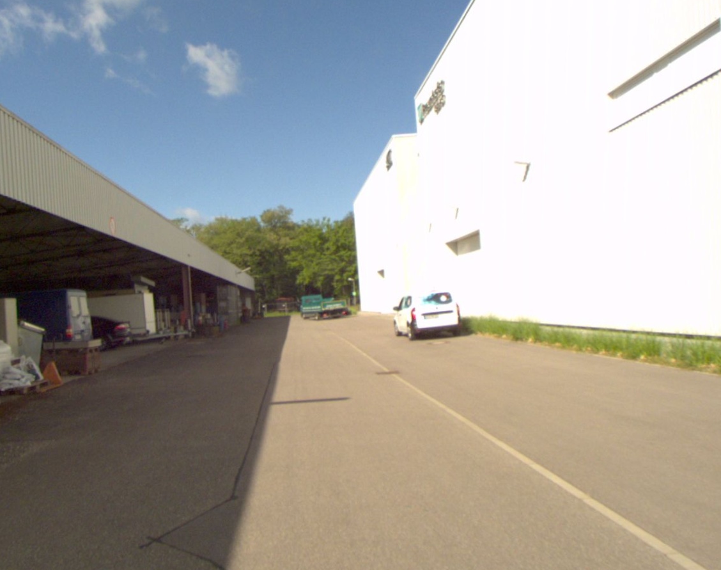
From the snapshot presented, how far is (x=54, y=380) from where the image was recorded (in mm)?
11457

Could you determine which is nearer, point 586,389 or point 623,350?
point 586,389

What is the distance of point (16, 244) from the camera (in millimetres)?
21998

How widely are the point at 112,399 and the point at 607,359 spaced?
10.1m

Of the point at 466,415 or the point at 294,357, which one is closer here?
the point at 466,415

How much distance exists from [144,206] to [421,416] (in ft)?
52.0

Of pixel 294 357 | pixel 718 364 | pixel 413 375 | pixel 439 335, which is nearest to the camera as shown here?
pixel 718 364

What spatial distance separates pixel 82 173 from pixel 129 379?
561cm

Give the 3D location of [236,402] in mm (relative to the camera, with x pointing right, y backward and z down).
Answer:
(-2238, -9928, 2065)

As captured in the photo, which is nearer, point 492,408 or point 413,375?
point 492,408

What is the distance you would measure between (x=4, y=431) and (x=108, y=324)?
49.1 ft

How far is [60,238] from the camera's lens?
80.9ft

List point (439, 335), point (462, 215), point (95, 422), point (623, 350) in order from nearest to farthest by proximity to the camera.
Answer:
point (95, 422) → point (623, 350) → point (439, 335) → point (462, 215)

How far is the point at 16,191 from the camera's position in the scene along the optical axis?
10842mm

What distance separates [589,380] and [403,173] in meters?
38.3

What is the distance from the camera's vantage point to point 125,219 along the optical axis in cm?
1835

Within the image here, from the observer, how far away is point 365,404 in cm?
990

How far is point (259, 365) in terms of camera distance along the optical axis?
1568 cm

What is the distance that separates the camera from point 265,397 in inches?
413

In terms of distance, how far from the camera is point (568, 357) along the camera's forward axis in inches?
561

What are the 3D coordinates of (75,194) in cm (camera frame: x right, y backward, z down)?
(-731, -1400, -230)

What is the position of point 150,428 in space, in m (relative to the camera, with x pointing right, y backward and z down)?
(-3.02, -7.87, 2.05)

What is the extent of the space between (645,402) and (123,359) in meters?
15.9
